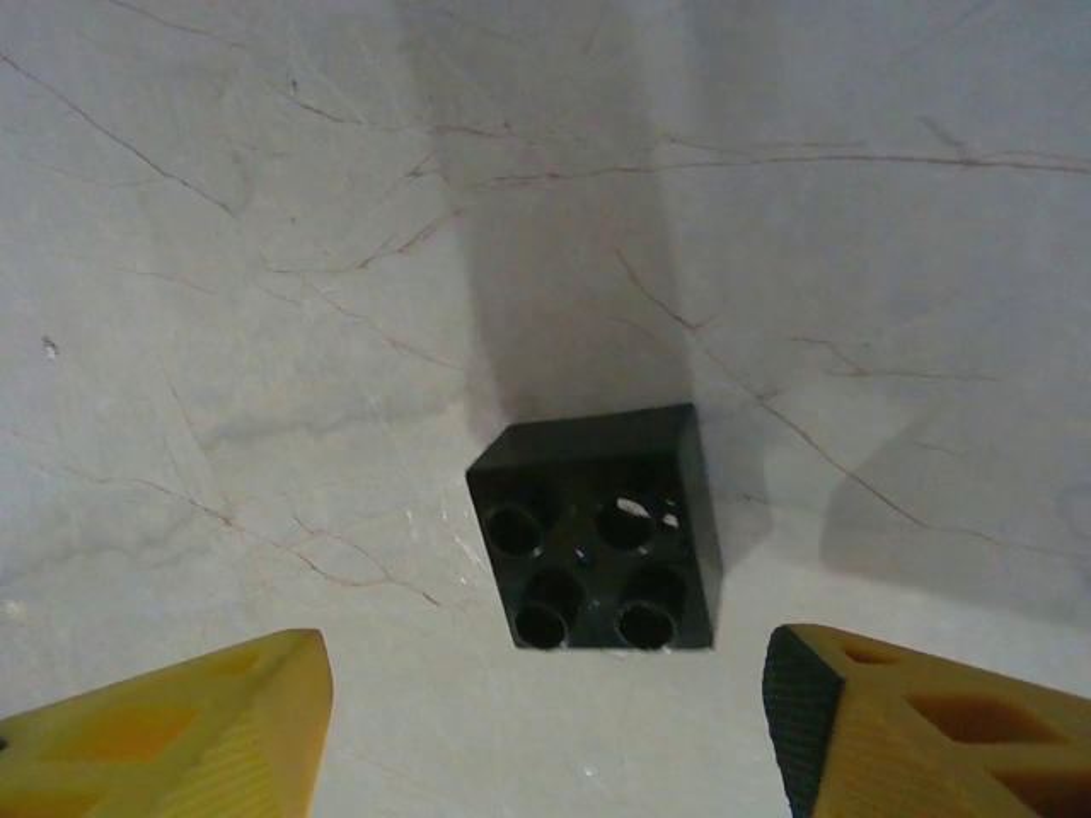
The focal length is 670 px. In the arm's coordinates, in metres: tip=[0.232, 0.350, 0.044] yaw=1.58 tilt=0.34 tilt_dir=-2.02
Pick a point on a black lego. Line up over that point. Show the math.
Black lego: pixel (597, 530)
Going straight down, the gripper lands at: (563, 631)
Offset right in the image ≈ 0.005 m
Offset up in the image ≈ 0.018 m
Image right, in the arm's axes = (cos(yaw), sin(yaw)) = (cos(1.58), sin(1.58)) = (-0.009, 1.000)
Image up, in the arm's axes = (-sin(yaw), cos(yaw)) = (-1.000, -0.009)
Move = offset right × image right + offset up × image up = 0.005 × (-0.009, 1.000) + 0.018 × (-1.000, -0.009) = (-0.018, 0.005) m
Goal = tip + move = (0.232, 0.350) + (-0.018, 0.005) = (0.214, 0.355) m
Length of the move = √((-0.018)² + 0.005²) = 0.019 m
Lined up before moving (within 0.02 m)? 0.019 < 0.02, so yes
